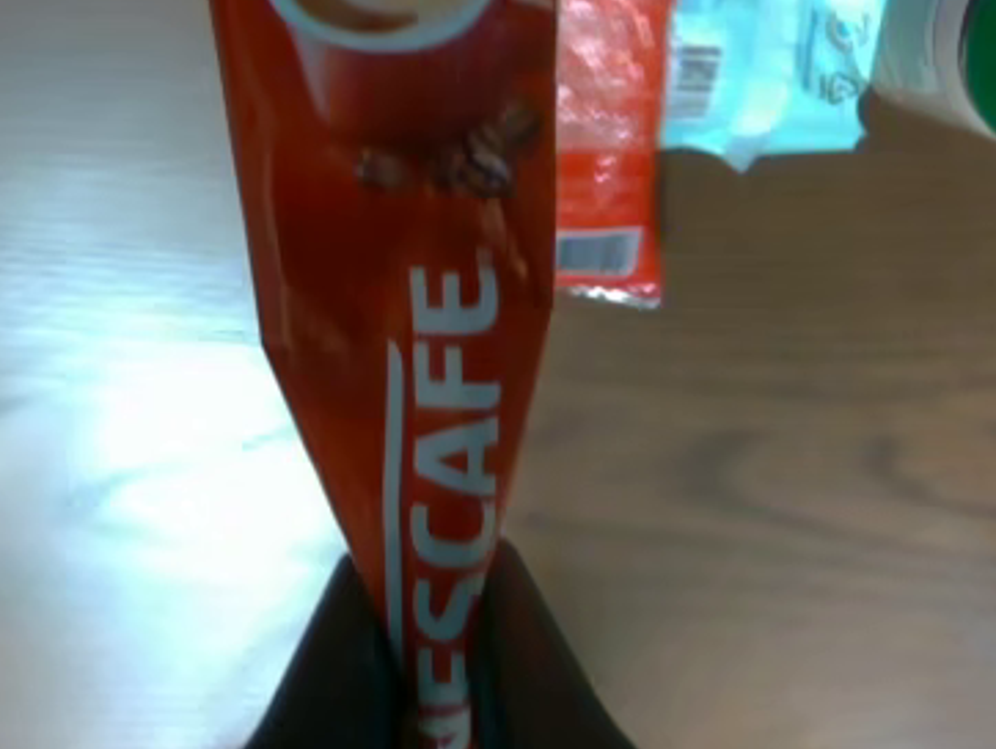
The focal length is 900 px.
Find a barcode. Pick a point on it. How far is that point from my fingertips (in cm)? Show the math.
Where the fingertips would meet: pixel (408, 622), depth ≈ 9.5 cm
Barcode: pixel (697, 61), depth ≈ 25.9 cm
Ahead = object depth − fingertip depth = 25.9 − 9.5 = 16.4 cm
Right of the fingertips ≈ 8.4 cm
Down from the fingertips ≈ -10.2 cm
Straight-line distance = √(ahead² + right² + down²) = √(16.4² + 8.4² + (-10.2)²) = 21.1 cm
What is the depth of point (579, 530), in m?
0.36
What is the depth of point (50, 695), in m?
0.36
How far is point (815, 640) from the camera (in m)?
0.39
